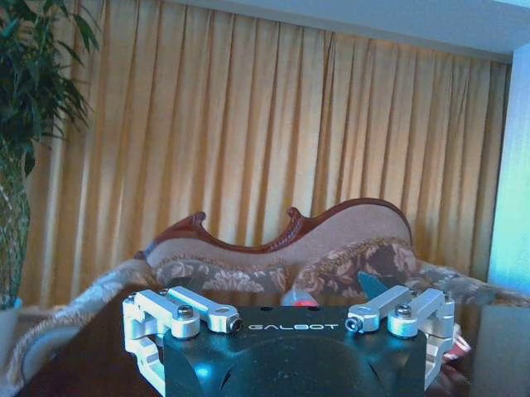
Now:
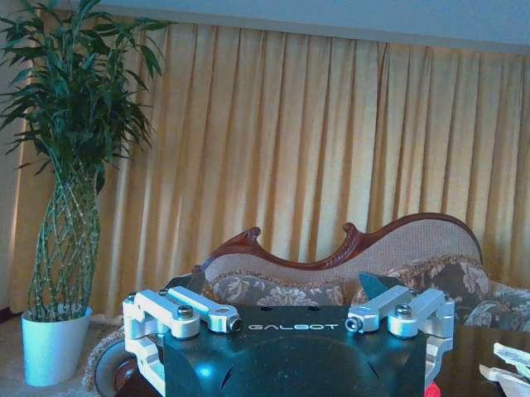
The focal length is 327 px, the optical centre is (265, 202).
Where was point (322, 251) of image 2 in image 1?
[268, 234]
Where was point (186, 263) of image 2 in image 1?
[129, 249]
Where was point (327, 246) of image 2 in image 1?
[272, 230]
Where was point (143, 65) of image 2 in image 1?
[78, 37]
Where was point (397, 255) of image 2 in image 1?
[337, 238]
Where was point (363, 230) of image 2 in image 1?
[307, 214]
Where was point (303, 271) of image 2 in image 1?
[248, 255]
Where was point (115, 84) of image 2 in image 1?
[44, 56]
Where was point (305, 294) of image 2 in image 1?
[249, 277]
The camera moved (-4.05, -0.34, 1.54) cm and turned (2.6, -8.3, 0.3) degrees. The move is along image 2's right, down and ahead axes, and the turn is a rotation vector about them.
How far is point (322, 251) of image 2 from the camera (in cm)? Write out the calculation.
Match in image 1: (268, 234)
Lens distortion: small
Without the rotation = (268, 234) rotated by (-2.6, 8.3, -0.3) degrees = (316, 249)
Disparity in x = 316 − 322 = -6 px, too small to triangulate
Depth ≈ 245.1 cm
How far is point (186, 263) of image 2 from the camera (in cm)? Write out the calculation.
Match in image 1: (129, 249)
Lens distortion: small
Without the rotation = (129, 249) rotated by (-2.6, 8.3, -0.3) degrees = (181, 262)
Disparity in x = 181 − 186 = -5 px, too small to triangulate
Depth ≈ 244.4 cm
